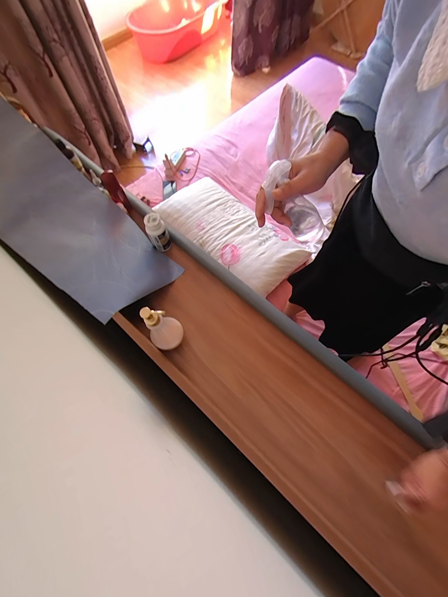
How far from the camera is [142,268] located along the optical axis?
602 mm

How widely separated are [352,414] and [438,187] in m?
0.504

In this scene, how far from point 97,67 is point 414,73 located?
1899 mm

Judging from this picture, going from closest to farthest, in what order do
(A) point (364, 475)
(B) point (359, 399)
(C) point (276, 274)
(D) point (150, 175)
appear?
(A) point (364, 475) → (B) point (359, 399) → (C) point (276, 274) → (D) point (150, 175)

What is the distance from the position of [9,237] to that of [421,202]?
2.514ft

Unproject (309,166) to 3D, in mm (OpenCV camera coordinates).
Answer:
(122, -189, 352)

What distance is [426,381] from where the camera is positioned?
938mm

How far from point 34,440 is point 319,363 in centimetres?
69.9

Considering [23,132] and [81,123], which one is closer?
[23,132]

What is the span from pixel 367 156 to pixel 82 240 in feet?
2.026

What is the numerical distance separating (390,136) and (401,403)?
1.023 m

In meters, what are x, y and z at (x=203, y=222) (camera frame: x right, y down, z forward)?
(-0.097, -0.358, 1.159)

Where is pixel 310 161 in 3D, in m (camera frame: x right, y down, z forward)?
(0.125, -0.199, 0.355)

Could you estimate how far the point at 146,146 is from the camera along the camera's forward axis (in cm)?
197.1

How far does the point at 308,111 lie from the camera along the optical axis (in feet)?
3.881

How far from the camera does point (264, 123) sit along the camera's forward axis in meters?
1.579

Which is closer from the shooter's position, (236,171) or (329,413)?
(329,413)

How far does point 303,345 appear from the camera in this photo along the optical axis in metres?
0.649

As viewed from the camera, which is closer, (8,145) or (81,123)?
(8,145)

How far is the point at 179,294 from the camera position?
64.3 cm

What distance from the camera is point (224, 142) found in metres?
1.547

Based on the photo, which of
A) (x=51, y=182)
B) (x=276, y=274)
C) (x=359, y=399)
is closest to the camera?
(x=359, y=399)

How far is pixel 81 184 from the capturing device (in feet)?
2.228
